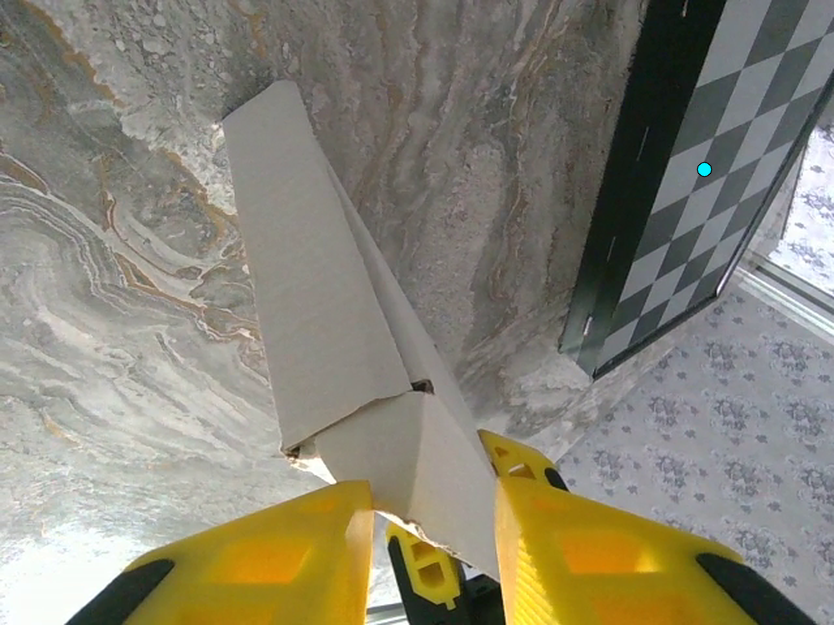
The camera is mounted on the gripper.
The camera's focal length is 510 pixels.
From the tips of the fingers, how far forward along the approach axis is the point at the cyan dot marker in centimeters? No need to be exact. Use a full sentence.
Along where the gripper points, the separation between its tips and the point at the cyan dot marker is 26 cm.
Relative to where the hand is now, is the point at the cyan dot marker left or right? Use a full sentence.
Aligning the TCP with the point at the cyan dot marker requires a shift to the right.
